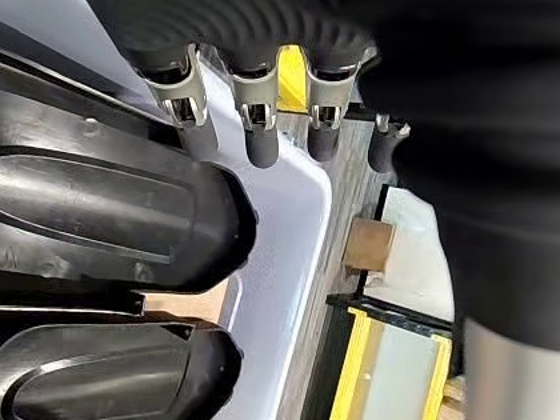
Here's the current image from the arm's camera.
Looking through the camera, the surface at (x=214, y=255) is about 0.428 meters away.
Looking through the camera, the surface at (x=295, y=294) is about 0.468 meters away.
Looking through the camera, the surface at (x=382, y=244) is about 1.283 meters away.
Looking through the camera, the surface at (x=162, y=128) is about 0.342 meters away.
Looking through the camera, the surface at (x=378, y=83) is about 0.064 meters away.
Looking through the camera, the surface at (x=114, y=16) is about 0.091 meters away.
